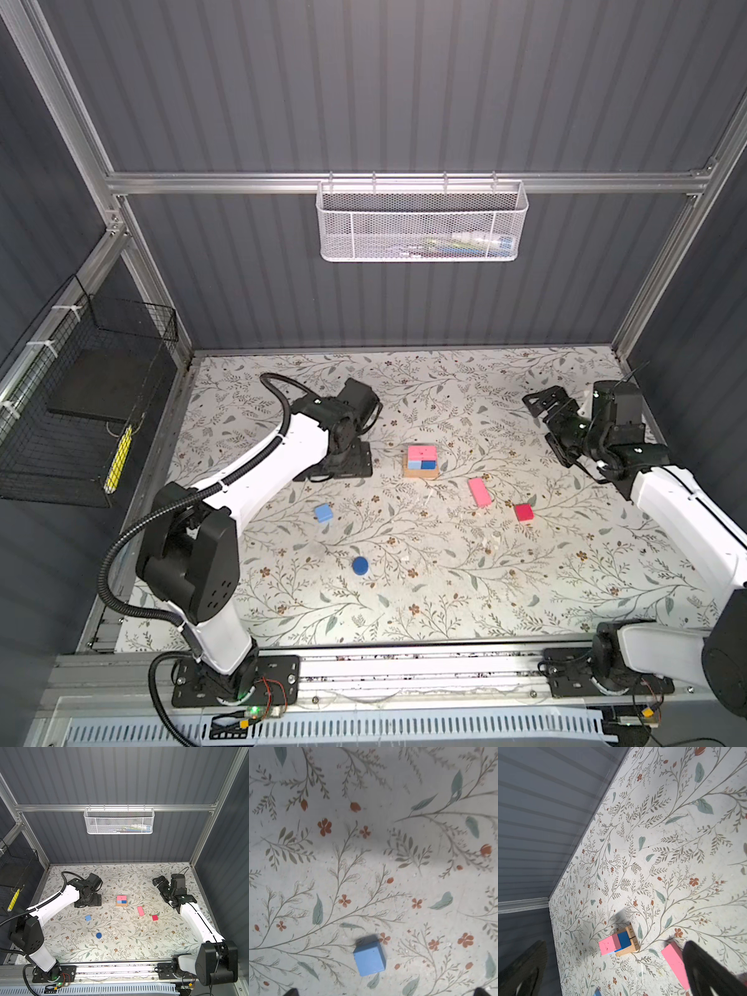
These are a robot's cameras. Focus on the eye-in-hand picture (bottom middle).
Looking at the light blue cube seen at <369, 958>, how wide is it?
about 1.3 in
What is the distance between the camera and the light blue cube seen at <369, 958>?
about 7.8 in
